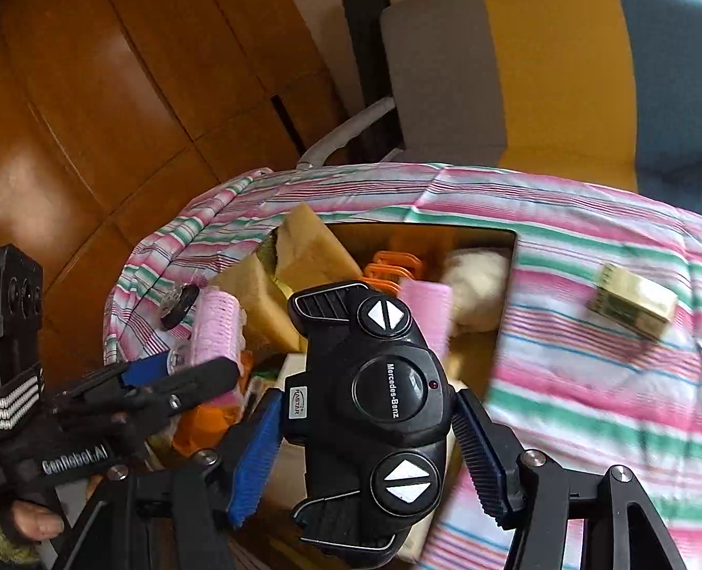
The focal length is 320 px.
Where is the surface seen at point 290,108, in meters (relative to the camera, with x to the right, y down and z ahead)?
(-0.259, -0.743, 1.187)

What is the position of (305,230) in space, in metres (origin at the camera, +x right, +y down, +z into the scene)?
(-0.039, -0.047, 0.271)

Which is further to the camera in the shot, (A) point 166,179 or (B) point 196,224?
(A) point 166,179

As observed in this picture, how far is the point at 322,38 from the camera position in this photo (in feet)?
3.753

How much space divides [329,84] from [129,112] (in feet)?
2.972

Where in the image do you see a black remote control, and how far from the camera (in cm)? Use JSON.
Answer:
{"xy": [375, 412], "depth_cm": 8.9}

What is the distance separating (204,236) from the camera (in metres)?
0.629

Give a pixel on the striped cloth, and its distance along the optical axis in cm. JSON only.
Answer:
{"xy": [631, 412], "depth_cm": 13.7}

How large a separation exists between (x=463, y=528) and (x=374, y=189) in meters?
0.411

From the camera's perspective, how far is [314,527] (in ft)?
0.232

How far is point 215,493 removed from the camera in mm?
60

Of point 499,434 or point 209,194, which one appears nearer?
point 499,434

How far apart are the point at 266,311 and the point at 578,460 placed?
0.245m

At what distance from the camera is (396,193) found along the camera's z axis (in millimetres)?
412

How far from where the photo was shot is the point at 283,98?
3.769 ft

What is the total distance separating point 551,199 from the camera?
29.4cm

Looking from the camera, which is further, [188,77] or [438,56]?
[188,77]

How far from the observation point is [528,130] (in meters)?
0.695

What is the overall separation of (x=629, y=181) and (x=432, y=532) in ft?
2.653
